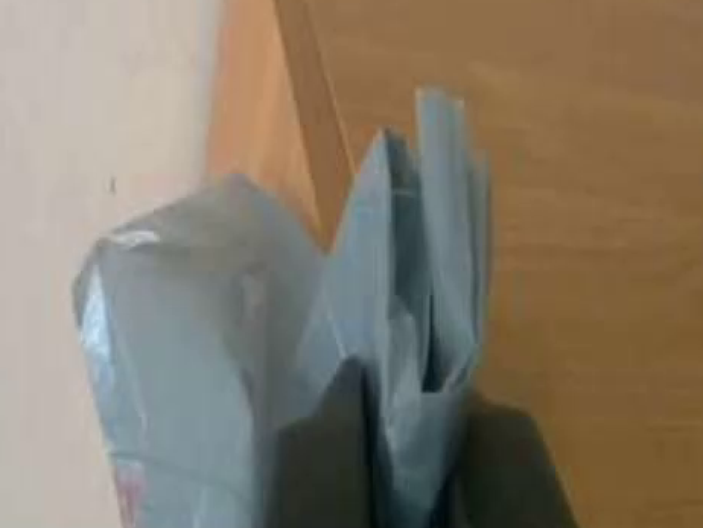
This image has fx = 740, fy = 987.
Quick one: pixel (583, 113) or pixel (627, 516), which is farther out from the camera?

pixel (583, 113)

Need depth of pixel (52, 66) from the camera. A rough figure will do. Say it as you would aloud.

thirty-seven centimetres

Taking depth into account, what's the distance between pixel (583, 113) and pixel (52, 66)? A rough figure will do. Say it as you would aloud.

twenty-five centimetres

Length of the straight line joining pixel (247, 50) and pixel (627, 516)? A rough figure will do. Say it as you would aloud.

twenty-one centimetres

Which is further into the scene, pixel (247, 50) or pixel (317, 66)?

pixel (247, 50)

How far off is pixel (578, 136) from whoever took this picture? A rough figure will do. Say it as you would aloud.

twenty-five centimetres

Quick one: depth of pixel (426, 26)? A rough figure will do. Say it as you would aloud.

twenty-eight centimetres

So how far is pixel (426, 26) from pixel (578, 136)? A rough figure will do. Say it as you would aloud.

seven centimetres

